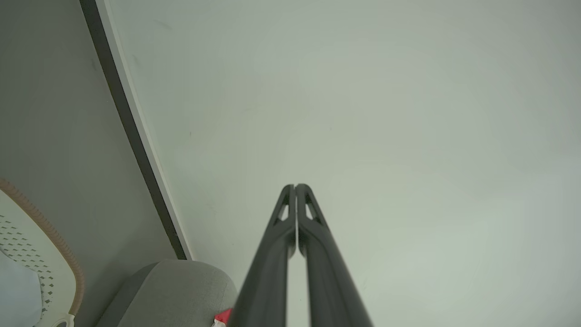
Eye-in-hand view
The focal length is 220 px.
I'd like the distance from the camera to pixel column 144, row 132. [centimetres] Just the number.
65.3
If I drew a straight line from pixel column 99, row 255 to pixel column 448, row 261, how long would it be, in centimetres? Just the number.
125.1
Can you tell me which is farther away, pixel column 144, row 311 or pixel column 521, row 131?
pixel column 521, row 131
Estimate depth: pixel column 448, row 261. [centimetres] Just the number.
92.0
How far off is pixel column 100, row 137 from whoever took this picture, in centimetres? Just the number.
57.4
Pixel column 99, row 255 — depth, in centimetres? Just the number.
57.3
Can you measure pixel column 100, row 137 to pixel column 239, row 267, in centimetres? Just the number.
72.4
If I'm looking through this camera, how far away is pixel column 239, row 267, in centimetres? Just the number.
98.8
